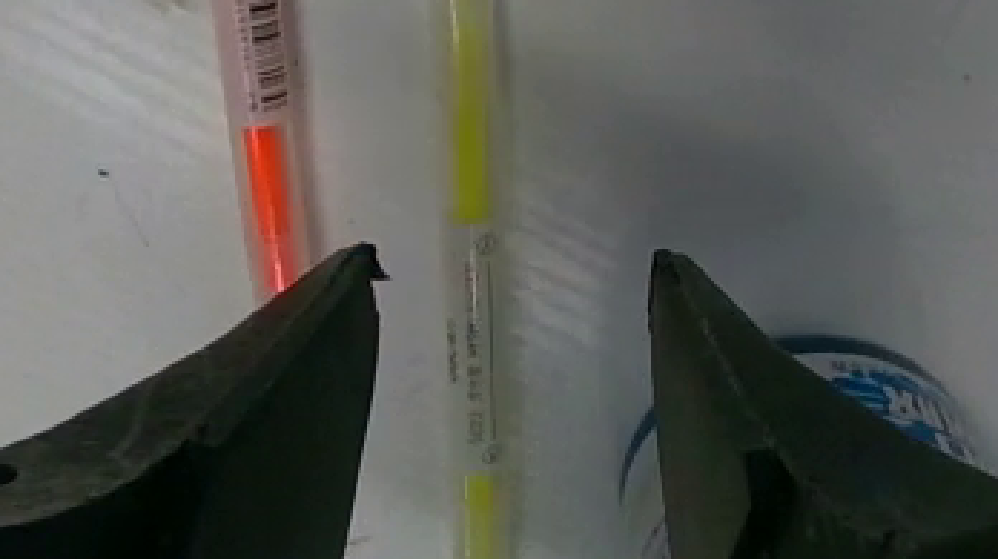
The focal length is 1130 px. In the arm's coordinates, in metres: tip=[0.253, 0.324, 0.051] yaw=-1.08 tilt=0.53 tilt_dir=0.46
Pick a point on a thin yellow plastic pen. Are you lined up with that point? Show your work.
Thin yellow plastic pen: at (466, 144)
Going straight down, the gripper lands at: (513, 185)
Error right in the picture ≈ -0.007 m
Error up in the picture ≈ 0.007 m
Picture right, in the arm's axes = (cos(yaw), sin(yaw)) = (cos(-1.08), sin(-1.08)) = (0.471, -0.882)
Picture up, in the arm's axes = (-sin(yaw), cos(yaw)) = (0.882, 0.471)
Move = error right × picture right + error up × picture up = -0.007 × (0.471, -0.882) + 0.007 × (0.882, 0.471) = (0.003, 0.009) m
New position = tip + move = (0.253, 0.324) + (0.003, 0.009) = (0.256, 0.333) m
Distance to move = √(0.003² + 0.009²) = 0.009 m
Lined up (within 0.02 m)? 0.009 < 0.02, so yes
